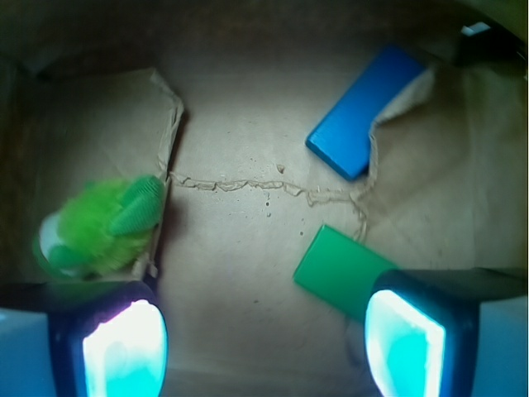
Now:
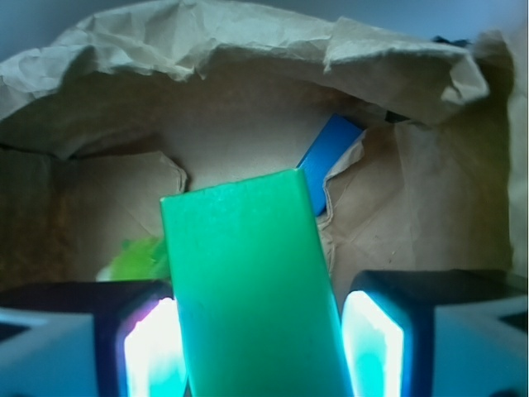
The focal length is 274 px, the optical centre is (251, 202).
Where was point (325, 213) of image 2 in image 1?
[365, 174]
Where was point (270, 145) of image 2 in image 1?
[298, 84]
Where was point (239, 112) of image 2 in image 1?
[262, 36]
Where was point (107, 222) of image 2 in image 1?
[74, 160]
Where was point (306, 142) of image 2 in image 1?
[345, 83]
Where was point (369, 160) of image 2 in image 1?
[428, 110]
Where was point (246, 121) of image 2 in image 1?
[270, 49]
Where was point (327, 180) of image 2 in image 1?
[377, 126]
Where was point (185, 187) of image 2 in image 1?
[180, 124]
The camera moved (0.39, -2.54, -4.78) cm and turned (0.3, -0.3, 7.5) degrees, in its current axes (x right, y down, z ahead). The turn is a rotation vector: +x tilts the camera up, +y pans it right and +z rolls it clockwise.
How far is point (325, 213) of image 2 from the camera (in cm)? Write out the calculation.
Same point in image 1: (365, 174)
Lens distortion: small
Corrected for the turn = (365, 174) rotated by (-0.3, 0.3, -7.5) degrees = (362, 161)
Parallax in y = 161 − 213 = -52 px
Pixels from centre = 161 − 202 = -41 px
Depth = (focal length × move down − pixels from centre × move ahead) ÷ parallax = (274 × (-2.54) − (-41) × (-4.78)) ÷ (-52) = (-695.96 − 195.98) ÷ (-52) = -891.94 ÷ (-52) = 17.2 cm
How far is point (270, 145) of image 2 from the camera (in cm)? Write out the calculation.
Same point in image 1: (298, 84)
Lens distortion: small
Corrected for the turn = (298, 84) rotated by (-0.3, 0.3, -7.5) degrees = (284, 80)
Parallax in y = 80 − 145 = -65 px
Pixels from centre = 80 − 202 = -122 px
Depth = (focal length × move down − pixels from centre × move ahead) ÷ parallax = (274 × (-2.54) − (-122) × (-4.78)) ÷ (-65) = (-695.96 − 583.16) ÷ (-65) = -1279.12 ÷ (-65) = 19.7 cm
